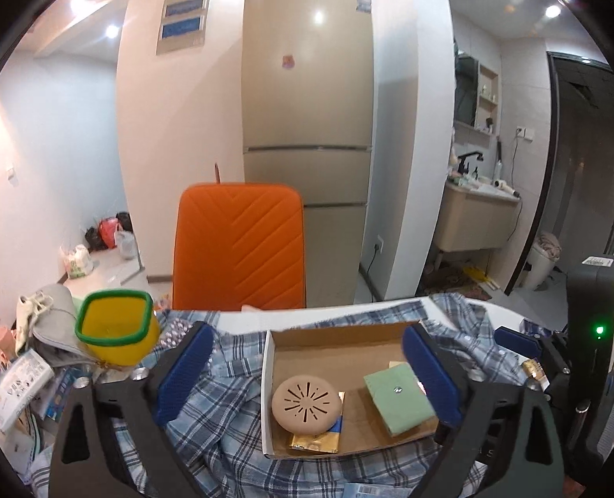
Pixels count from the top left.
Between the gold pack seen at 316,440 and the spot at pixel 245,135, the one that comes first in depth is the gold pack seen at 316,440.
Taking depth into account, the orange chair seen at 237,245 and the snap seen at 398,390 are 48 cm apart.
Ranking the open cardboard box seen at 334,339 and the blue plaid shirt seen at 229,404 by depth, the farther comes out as the open cardboard box.
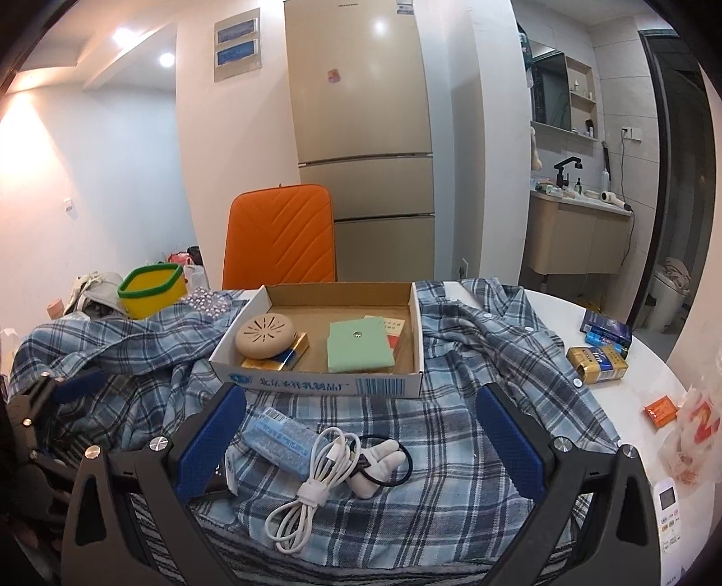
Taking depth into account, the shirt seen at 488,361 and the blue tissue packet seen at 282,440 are 24 cm apart.
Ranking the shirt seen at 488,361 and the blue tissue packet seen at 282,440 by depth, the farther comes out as the shirt.
